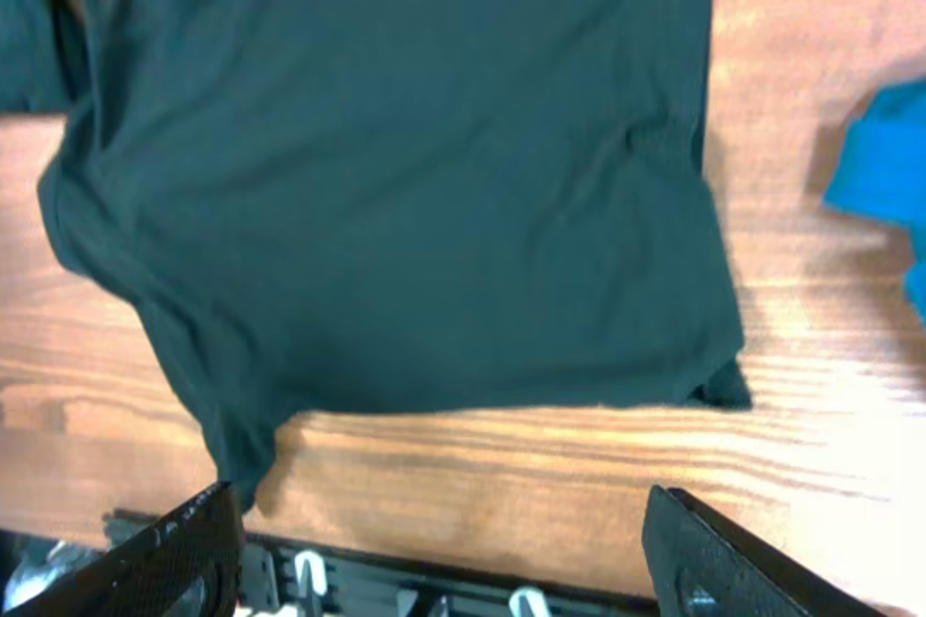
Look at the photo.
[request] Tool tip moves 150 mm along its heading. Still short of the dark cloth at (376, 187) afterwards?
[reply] Yes.
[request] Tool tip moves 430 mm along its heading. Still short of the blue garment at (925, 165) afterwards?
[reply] No.
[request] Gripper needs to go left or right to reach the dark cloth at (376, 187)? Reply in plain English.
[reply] Relative to my fingers, the dark cloth at (376, 187) is on my left.
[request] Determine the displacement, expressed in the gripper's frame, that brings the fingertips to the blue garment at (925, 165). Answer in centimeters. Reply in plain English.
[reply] In the end effector's own frame, reaching the blue garment at (925, 165) takes a move of 23.7 cm to the right, 2.1 cm up and 21.5 cm forward.
